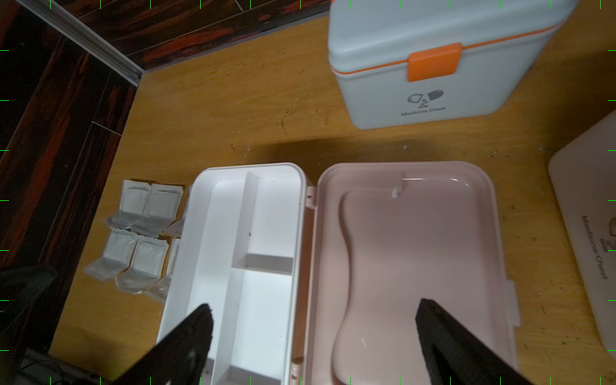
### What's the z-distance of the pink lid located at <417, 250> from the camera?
20.6 cm

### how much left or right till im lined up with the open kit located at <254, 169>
Left by 6.9 cm

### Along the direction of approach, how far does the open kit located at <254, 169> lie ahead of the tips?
17.1 cm

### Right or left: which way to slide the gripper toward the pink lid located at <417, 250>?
Right

